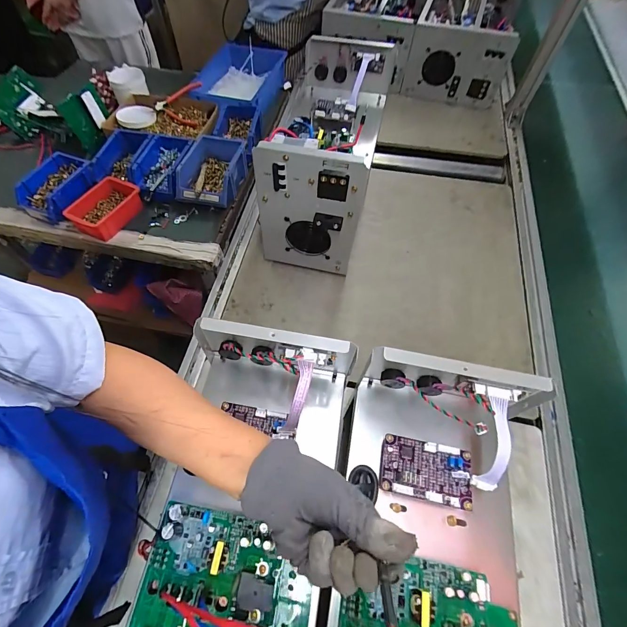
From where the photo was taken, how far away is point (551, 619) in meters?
0.48

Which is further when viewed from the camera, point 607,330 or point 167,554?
point 607,330

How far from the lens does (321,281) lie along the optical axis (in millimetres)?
739

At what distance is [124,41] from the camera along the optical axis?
4.686 ft

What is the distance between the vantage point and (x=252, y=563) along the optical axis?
32.5 centimetres

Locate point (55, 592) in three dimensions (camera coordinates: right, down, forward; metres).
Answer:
(-0.208, 0.224, 0.254)

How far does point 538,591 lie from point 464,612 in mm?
273

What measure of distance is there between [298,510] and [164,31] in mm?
2467

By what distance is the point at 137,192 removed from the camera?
2.495 ft

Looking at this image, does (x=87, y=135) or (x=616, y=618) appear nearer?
(x=616, y=618)

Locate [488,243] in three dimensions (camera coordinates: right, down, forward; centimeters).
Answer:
(38.4, -15.5, 79.9)

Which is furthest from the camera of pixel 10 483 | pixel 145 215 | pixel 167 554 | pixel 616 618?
pixel 145 215

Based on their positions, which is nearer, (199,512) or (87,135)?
(199,512)

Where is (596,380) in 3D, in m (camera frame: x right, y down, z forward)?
(0.504, 0.121, 0.654)

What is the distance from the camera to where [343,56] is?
2.408 ft

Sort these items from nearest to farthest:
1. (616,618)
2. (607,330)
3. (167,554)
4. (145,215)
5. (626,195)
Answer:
1. (167,554)
2. (616,618)
3. (607,330)
4. (145,215)
5. (626,195)

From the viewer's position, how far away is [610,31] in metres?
1.18

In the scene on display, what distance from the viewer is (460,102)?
3.529 feet

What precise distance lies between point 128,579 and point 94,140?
38.78 inches

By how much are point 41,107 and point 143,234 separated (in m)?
0.61

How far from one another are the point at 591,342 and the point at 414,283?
0.34 metres

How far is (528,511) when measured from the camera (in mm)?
539

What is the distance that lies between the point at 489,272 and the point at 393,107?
662 mm
